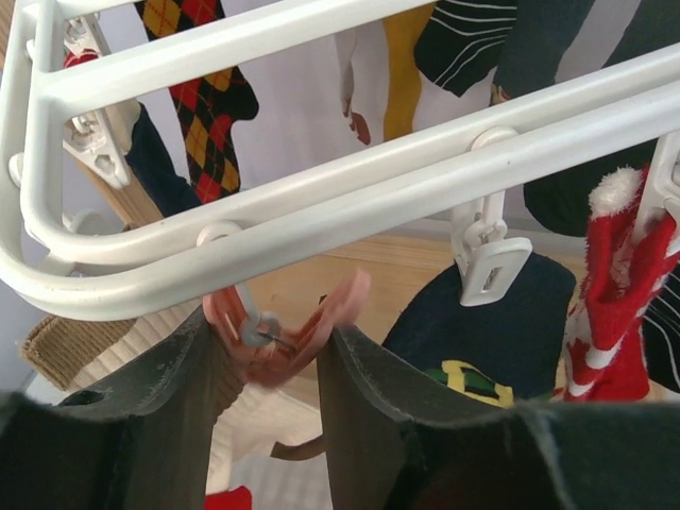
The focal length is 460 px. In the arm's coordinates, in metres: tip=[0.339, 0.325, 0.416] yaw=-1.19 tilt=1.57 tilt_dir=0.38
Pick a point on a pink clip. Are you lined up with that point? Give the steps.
Pink clip: pixel (271, 363)
Going straight down, the gripper lands at: (268, 307)
Offset right in the image ≈ 0.003 m
Offset up in the image ≈ -0.023 m
Image right, in the arm's axes = (cos(yaw), sin(yaw)) = (cos(-1.19), sin(-1.19)) = (0.372, -0.928)
Image up, in the arm's axes = (-sin(yaw), cos(yaw)) = (0.928, 0.372)
Move = offset right * image right + offset up * image up = 0.003 * (0.372, -0.928) + (-0.023) * (0.928, 0.372) = (-0.020, -0.011) m
New position = tip + move = (0.339, 0.325) + (-0.020, -0.011) = (0.319, 0.314) m
Length of the move = sqrt((-0.020)^2 + (-0.011)^2) = 0.023 m
Lined up (within 0.02 m)? 0.023 >= 0.02, so no
